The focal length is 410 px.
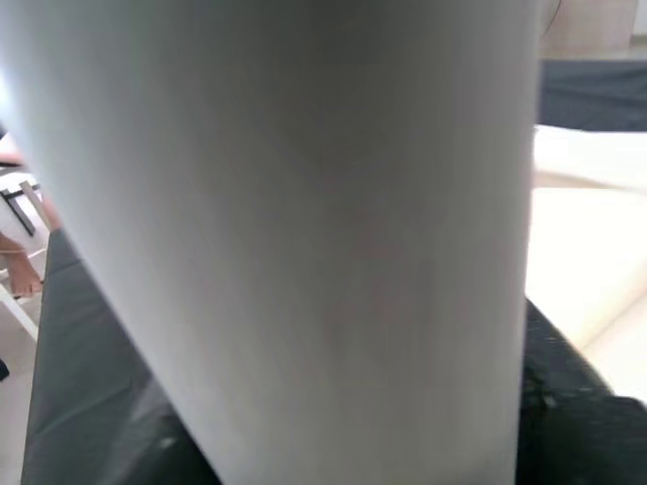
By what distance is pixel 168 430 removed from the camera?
0.205ft

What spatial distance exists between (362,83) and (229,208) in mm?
18

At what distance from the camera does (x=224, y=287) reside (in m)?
0.048

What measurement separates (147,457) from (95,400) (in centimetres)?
29.4

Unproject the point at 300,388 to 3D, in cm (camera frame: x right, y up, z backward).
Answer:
(-0.3, -1.8, -5.3)

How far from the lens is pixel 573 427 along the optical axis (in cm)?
6.0

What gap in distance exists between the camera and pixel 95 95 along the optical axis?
0.133 feet

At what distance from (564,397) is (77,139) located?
0.075 meters

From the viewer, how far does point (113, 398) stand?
0.302 m

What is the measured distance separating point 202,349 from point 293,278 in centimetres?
1.7

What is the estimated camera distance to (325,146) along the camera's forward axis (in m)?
0.040

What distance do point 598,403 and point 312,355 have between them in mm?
45

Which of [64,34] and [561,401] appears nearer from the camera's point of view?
[64,34]

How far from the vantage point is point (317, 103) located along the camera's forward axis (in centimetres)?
3.9

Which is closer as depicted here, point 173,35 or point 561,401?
point 173,35

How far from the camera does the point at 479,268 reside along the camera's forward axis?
49mm

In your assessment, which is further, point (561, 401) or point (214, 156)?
point (561, 401)

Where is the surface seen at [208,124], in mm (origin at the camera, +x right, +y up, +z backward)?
(-11, 12, -40)

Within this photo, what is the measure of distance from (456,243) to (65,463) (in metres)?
0.314

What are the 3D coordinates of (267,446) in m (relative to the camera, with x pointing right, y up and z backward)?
(-0.008, -0.029, -0.059)

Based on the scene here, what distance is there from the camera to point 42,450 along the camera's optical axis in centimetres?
27.8
